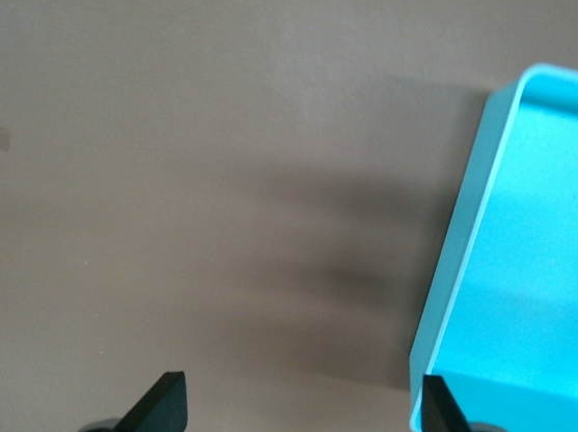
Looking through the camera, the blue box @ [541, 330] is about 436mm away.
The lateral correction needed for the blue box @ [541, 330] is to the right.
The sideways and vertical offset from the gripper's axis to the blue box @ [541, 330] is 239mm right and 72mm down.
